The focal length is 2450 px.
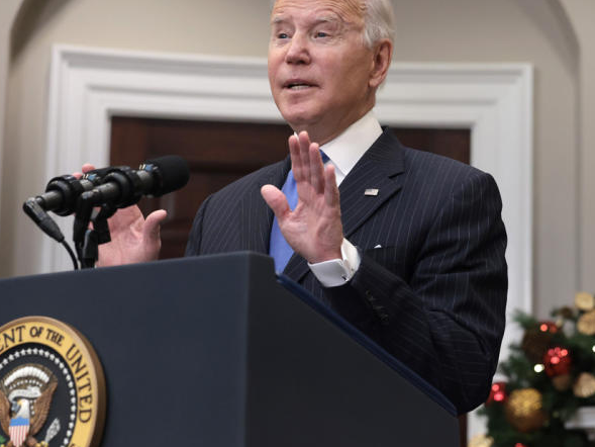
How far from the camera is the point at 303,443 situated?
7.80 ft

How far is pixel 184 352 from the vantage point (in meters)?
2.35

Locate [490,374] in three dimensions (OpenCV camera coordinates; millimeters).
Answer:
(261, 204, 3307)

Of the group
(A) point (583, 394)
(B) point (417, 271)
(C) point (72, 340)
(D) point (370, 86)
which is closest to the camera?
(C) point (72, 340)

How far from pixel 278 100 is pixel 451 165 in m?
0.34

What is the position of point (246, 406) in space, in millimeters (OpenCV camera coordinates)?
(-46, 166, 2237)

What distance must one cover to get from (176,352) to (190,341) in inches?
0.8

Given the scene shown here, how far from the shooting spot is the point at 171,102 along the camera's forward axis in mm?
9642

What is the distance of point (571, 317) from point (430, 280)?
18.2 ft

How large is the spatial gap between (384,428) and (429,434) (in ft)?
0.55

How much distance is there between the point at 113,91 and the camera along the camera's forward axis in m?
9.59

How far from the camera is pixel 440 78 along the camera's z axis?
32.1 feet

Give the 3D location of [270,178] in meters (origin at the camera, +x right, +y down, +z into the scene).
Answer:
(-0.05, -0.08, 4.22)

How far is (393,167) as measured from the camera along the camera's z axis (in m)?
3.79

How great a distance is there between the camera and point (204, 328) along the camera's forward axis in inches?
91.9

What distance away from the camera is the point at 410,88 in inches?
385

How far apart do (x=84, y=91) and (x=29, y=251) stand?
683 mm

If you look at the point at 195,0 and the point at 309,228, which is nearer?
the point at 309,228

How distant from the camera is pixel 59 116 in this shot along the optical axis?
946 centimetres

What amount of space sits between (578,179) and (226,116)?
1.41 meters

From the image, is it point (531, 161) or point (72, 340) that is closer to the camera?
point (72, 340)

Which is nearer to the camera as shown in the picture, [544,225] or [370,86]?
[370,86]

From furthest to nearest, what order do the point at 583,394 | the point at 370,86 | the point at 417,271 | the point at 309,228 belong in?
the point at 583,394 → the point at 370,86 → the point at 417,271 → the point at 309,228
